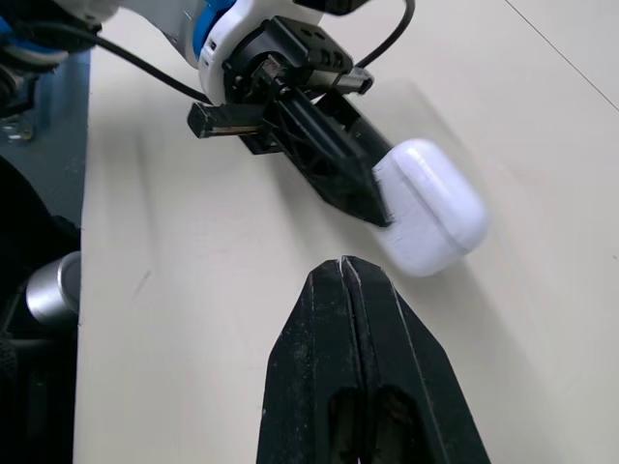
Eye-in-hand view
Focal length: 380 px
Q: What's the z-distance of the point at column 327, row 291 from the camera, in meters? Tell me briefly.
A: Estimated at 0.076 metres.
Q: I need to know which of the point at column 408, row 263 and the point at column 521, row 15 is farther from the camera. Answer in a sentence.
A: The point at column 521, row 15 is further.
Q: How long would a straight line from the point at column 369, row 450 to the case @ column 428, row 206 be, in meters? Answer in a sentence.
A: I'd say 0.094 metres.
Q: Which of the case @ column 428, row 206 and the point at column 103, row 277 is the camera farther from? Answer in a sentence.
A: That would be the point at column 103, row 277.
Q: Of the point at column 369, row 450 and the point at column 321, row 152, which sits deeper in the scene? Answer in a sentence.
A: The point at column 321, row 152 is deeper.
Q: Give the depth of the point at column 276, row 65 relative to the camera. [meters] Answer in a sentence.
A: Its depth is about 0.158 metres.
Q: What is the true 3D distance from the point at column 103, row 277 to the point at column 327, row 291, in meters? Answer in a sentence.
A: I get 0.216 metres.
